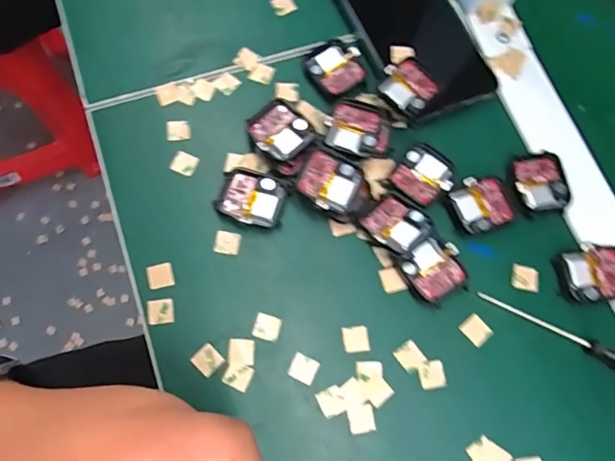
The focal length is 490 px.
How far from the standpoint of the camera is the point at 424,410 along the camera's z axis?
0.313 m

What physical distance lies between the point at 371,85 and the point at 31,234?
91.2 cm

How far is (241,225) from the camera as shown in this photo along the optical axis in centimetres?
33.5

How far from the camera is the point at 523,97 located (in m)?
0.386

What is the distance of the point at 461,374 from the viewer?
1.053ft

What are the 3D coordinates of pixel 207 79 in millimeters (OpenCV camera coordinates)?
(-75, -113, 366)

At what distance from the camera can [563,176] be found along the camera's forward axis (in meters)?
0.360

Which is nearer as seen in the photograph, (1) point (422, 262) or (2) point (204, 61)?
(1) point (422, 262)

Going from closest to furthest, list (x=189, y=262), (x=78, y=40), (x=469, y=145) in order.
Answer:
(x=189, y=262) → (x=469, y=145) → (x=78, y=40)

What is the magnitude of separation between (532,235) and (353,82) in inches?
6.57

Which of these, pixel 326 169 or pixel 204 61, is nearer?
pixel 326 169

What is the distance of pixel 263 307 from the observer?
322 millimetres

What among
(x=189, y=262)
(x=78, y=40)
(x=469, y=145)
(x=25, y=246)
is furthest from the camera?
(x=25, y=246)

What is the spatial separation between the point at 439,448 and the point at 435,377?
4.1 centimetres

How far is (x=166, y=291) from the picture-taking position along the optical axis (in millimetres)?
320

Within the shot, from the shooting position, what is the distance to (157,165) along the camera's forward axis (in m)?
0.345

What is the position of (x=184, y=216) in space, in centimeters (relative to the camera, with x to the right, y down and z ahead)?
(-8.5, -1.0, 33.8)

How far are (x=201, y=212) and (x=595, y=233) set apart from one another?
27.0 cm

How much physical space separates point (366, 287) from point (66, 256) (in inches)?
34.34

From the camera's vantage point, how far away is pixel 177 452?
0.658 ft

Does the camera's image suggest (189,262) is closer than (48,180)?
Yes

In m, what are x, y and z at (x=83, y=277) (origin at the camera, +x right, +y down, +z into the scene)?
(-0.469, 0.098, 1.010)
